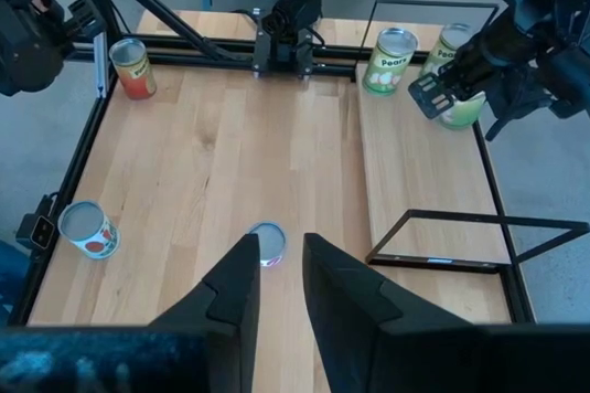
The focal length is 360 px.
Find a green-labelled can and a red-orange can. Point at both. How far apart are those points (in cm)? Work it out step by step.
Green-labelled can: pixel (457, 33), depth ~ 61.6 cm
Red-orange can: pixel (128, 50), depth ~ 67.7 cm
Offset across the image ~ 59.3 cm
Depth offset = 67.7 - 61.6 = 6.1 cm
Total distance = sqrt(offset across the image**2 + depth offset**2) = sqrt(59.3**2 + 6.1**2) = 59.6 cm
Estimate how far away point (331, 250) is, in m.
0.092
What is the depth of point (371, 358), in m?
0.063
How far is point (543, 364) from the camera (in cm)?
3.4
